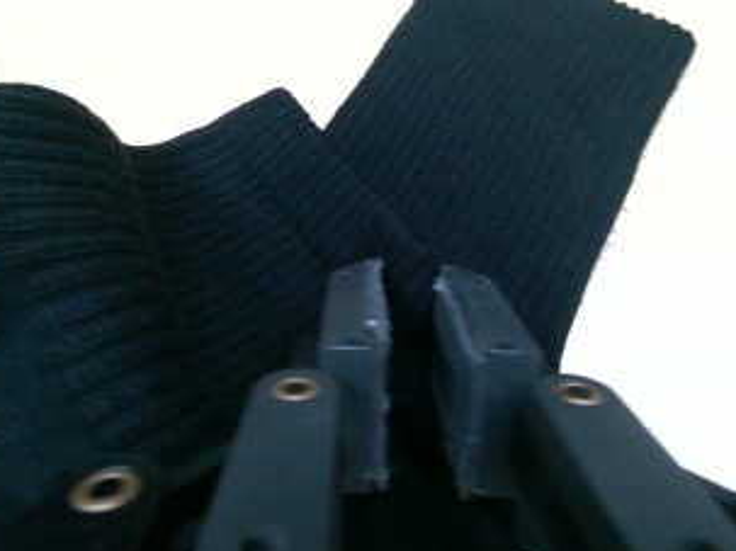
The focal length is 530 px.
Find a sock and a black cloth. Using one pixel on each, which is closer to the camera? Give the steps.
Sock: pixel (494, 120), depth ≈ 12.5 cm
Black cloth: pixel (115, 265), depth ≈ 9.5 cm
Comparison: 9.5 < 12.5
Closer: black cloth
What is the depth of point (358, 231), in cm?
11.0
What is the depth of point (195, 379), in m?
0.094
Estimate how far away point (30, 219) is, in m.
0.090
